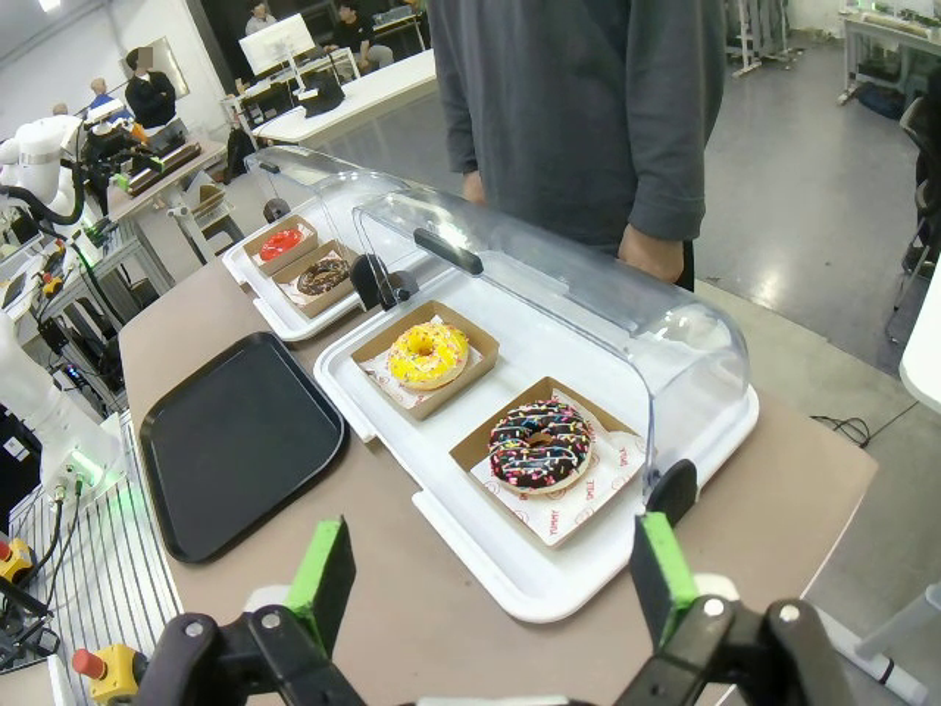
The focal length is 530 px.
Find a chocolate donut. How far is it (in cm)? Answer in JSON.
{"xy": [540, 444], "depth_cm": 45.6}
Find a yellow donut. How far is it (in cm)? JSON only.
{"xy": [430, 353], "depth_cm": 60.4}
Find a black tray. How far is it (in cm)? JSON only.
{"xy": [246, 433], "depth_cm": 63.6}
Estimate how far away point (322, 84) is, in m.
1.645
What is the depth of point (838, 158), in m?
2.154
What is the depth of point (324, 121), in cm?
158.7
